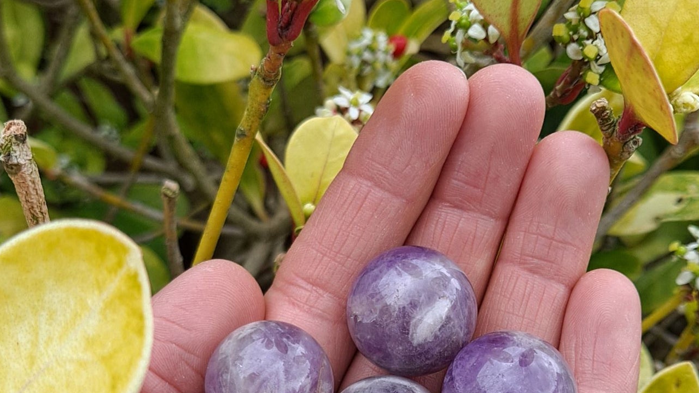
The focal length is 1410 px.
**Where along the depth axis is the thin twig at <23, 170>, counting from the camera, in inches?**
10.0 in

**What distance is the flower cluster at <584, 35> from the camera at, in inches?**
11.7 in

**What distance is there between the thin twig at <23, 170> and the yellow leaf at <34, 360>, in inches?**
1.8 in

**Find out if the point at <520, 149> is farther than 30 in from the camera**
nope

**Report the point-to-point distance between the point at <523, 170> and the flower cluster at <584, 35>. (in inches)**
1.7 in

